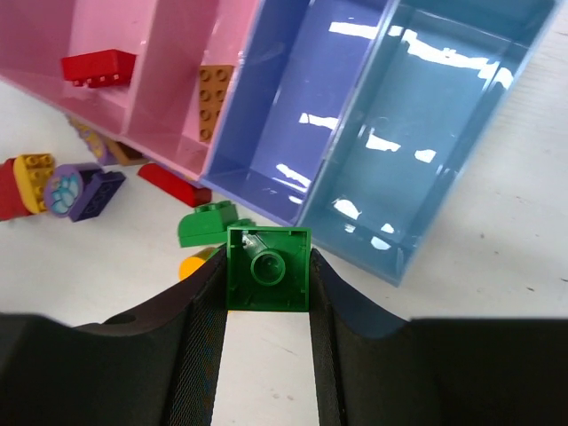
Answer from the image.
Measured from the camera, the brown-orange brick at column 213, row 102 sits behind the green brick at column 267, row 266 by 156 millimeters.
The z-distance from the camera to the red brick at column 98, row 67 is 299 millimeters.
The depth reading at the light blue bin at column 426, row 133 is 253 millimeters.
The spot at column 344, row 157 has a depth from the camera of 271 millimeters.
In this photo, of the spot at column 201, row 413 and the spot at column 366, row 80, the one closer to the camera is the spot at column 201, row 413.
